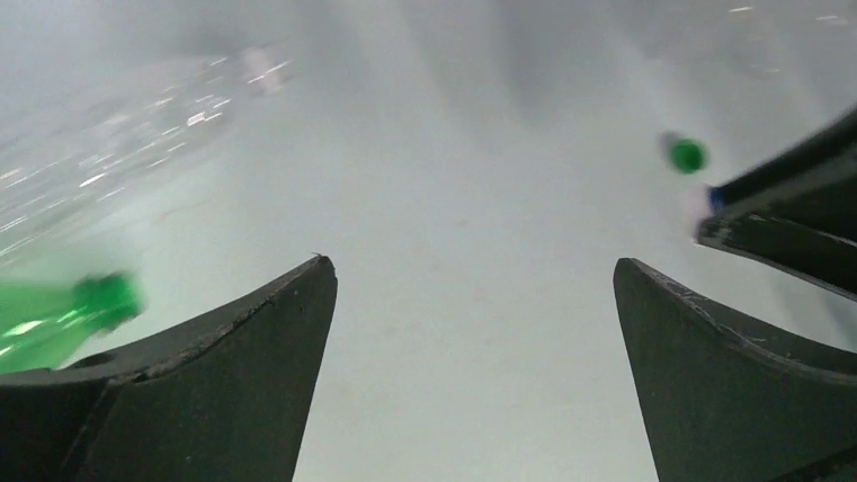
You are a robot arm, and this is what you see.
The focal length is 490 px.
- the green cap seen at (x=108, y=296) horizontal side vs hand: Left.
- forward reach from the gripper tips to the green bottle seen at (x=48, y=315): 2.9 cm.
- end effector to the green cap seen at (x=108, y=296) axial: 4.4 cm.
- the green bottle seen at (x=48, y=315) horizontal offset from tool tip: Left: 20.6 cm.
